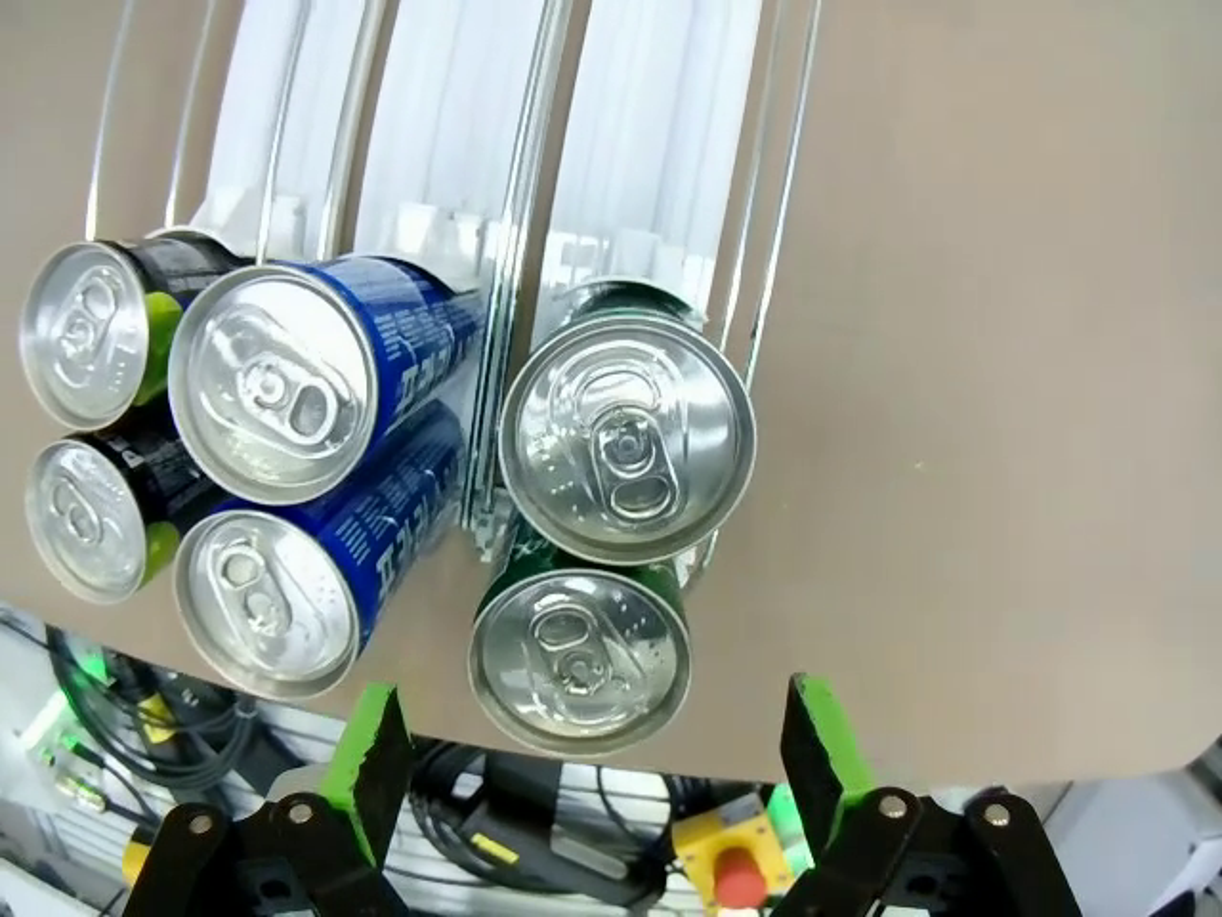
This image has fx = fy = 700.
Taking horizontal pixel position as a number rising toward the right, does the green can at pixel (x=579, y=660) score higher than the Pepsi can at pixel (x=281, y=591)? yes
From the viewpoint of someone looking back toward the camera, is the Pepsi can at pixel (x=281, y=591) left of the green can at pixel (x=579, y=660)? no
